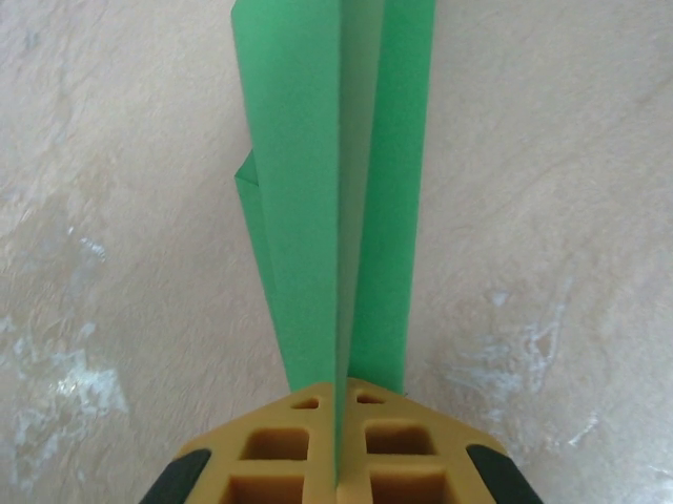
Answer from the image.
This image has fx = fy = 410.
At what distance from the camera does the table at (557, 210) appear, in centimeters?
Approximately 10.2 cm.
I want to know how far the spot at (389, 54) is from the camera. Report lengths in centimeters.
11.7 cm from the camera.
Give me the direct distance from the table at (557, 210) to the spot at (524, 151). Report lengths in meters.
About 0.018 m.
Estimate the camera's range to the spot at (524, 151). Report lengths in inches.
It's about 4.2 in away.
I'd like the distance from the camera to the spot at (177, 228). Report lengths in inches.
The camera is 4.9 in from the spot at (177, 228).
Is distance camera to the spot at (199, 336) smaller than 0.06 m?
No.
